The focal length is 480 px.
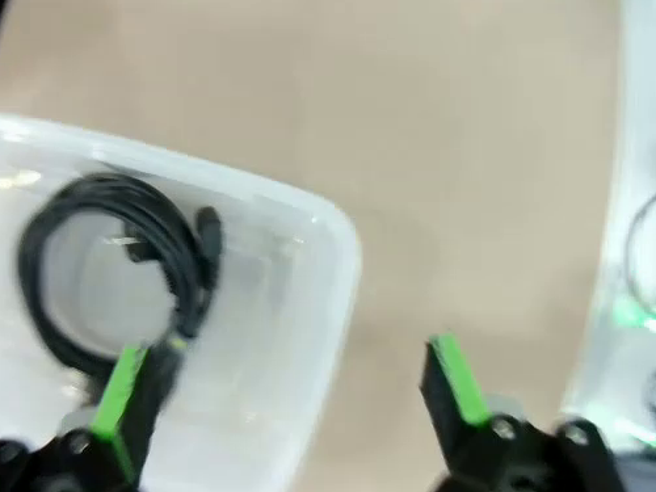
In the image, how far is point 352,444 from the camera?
0.39 m

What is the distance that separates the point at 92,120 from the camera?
349 millimetres

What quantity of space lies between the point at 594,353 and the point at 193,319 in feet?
1.78

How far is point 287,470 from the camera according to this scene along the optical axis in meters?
0.27

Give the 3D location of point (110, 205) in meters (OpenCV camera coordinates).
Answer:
(-0.144, -0.027, 0.293)

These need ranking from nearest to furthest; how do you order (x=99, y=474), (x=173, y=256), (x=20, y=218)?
(x=99, y=474)
(x=173, y=256)
(x=20, y=218)

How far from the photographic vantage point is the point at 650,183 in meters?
0.57

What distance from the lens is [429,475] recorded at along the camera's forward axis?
1.325 ft

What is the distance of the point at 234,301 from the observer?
14.53 inches

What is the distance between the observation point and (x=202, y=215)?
0.32 meters

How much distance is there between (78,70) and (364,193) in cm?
26.5

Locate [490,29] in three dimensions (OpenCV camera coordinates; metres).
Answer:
(0.149, -0.193, 0.382)

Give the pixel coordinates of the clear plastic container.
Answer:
(319, 230)

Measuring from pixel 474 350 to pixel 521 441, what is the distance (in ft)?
1.05

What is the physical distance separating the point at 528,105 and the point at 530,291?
167 mm

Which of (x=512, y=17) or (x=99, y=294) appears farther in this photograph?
(x=512, y=17)

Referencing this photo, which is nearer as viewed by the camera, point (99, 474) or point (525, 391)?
point (99, 474)

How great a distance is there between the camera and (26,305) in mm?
303
